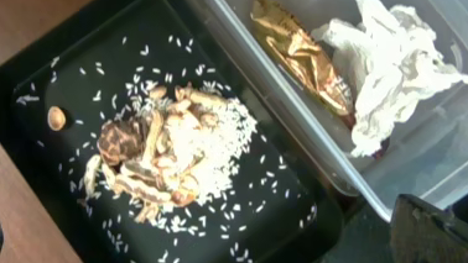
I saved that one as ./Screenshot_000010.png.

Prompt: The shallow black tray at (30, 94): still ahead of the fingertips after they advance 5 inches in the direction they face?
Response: Yes.

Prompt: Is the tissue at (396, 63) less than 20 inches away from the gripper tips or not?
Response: Yes.

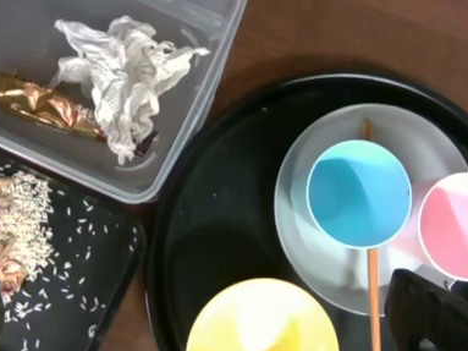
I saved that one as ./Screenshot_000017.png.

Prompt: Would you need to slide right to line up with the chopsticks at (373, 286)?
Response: Yes.

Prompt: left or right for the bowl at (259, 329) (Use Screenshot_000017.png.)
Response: Right.

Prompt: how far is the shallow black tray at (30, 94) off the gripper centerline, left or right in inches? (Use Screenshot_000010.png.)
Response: Left 5.9 inches.

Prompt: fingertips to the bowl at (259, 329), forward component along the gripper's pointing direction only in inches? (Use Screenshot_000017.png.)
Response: Approx. 6.8 inches.

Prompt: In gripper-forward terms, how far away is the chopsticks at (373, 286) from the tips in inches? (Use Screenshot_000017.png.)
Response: Approx. 7.4 inches.

